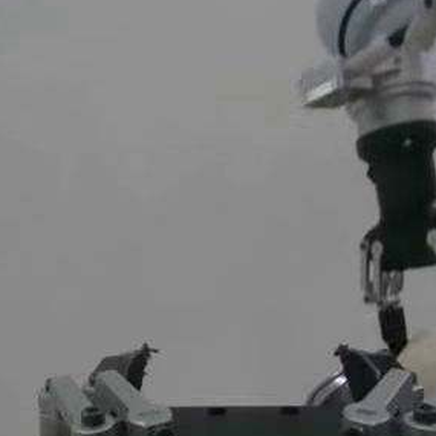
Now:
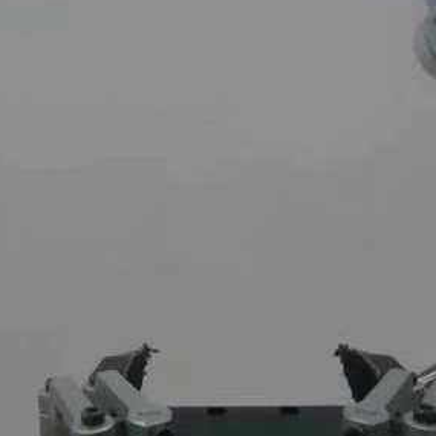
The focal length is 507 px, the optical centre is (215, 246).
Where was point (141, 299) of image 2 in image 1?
[90, 281]
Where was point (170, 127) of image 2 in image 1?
[126, 108]
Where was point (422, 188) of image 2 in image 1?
hidden
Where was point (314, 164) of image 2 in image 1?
[270, 152]
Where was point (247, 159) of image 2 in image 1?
[203, 144]
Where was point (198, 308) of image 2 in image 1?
[148, 292]
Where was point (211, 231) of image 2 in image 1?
[164, 215]
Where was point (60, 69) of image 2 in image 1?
[12, 41]
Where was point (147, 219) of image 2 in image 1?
[99, 201]
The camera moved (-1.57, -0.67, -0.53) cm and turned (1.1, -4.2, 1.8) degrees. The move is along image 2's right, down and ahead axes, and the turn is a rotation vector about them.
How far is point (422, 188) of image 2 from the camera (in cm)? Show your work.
Same point in image 1: hidden, so can't triangulate
Depth ≈ 77.5 cm
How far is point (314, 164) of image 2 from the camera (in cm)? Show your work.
Same point in image 1: (270, 152)
Lens distortion: small
Without the rotation = (270, 152) rotated by (-1.1, 4.2, -1.8) degrees = (305, 159)
Disparity in x = 305 − 314 = -9 px, too small to triangulate
Depth ≈ 76.8 cm
